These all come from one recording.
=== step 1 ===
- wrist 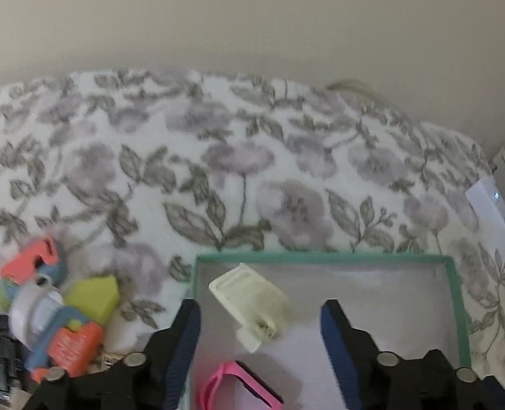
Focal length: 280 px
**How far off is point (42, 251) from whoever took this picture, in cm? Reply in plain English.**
The z-distance from the camera to point (42, 251) is 18.9 cm.

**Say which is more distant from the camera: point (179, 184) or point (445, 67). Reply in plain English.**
Given point (179, 184) and point (445, 67), the farther one from the lens is point (445, 67).

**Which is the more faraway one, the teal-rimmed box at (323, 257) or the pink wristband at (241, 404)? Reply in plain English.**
For the teal-rimmed box at (323, 257) versus the pink wristband at (241, 404), the deeper object is the teal-rimmed box.

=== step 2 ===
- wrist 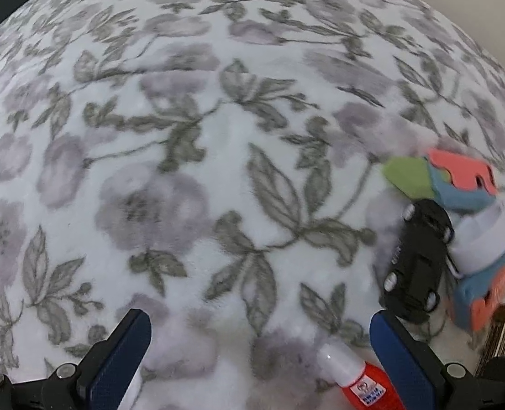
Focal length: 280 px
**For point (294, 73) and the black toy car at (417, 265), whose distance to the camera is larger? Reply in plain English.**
Depth comparison of point (294, 73) and the black toy car at (417, 265): the farther is point (294, 73).

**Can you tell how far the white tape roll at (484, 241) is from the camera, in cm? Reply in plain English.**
The distance between the lens and the white tape roll at (484, 241) is 12.5 cm.

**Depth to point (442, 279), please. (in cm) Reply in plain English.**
Seen from the camera, point (442, 279) lies at a depth of 15.5 cm.

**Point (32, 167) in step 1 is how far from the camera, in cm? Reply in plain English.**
The distance from the camera to point (32, 167) in step 1 is 25.6 cm.

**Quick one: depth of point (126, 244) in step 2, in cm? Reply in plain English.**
Point (126, 244) in step 2 sits 15.5 cm from the camera.

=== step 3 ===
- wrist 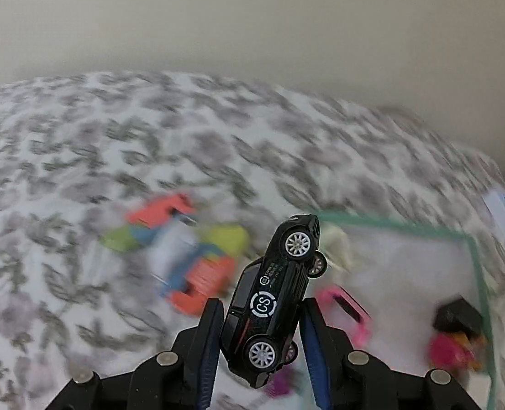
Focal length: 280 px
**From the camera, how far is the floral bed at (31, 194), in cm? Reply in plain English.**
The distance from the camera to the floral bed at (31, 194) is 31.0 cm.

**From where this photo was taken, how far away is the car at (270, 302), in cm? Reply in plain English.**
The scene depth at the car at (270, 302) is 10.0 cm.

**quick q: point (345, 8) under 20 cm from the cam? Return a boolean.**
False

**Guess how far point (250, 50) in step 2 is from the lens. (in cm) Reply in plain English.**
Along the camera's viewing axis, point (250, 50) in step 2 is 21.0 cm out.

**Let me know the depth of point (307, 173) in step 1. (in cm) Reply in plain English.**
From where the picture was taken, point (307, 173) in step 1 is about 28.0 cm away.

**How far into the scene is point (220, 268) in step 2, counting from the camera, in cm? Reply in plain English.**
The image puts point (220, 268) in step 2 at a depth of 15.3 cm.

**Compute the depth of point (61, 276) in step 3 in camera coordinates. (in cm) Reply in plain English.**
The camera sees point (61, 276) in step 3 at a depth of 25.1 cm.

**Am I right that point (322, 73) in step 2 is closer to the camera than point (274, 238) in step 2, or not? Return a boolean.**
False

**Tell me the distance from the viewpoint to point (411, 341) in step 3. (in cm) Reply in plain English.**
Relative to the camera, point (411, 341) in step 3 sits at a depth of 23.4 cm.

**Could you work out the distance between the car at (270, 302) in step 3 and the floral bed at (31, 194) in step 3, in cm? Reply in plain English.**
As the crow flies, the car at (270, 302) in step 3 to the floral bed at (31, 194) in step 3 is 38.9 cm.

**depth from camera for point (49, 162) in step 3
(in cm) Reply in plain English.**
The range from the camera to point (49, 162) in step 3 is 34.6 cm.

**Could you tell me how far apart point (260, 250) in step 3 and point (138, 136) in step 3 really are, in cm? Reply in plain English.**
The estimated distance from point (138, 136) in step 3 to point (260, 250) in step 3 is 24.3 cm.

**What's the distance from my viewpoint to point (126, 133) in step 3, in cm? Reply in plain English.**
Relative to the camera, point (126, 133) in step 3 sits at a depth of 38.0 cm.

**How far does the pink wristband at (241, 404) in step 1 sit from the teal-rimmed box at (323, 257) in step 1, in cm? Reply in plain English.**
As the crow flies, the teal-rimmed box at (323, 257) in step 1 to the pink wristband at (241, 404) in step 1 is 12.7 cm.

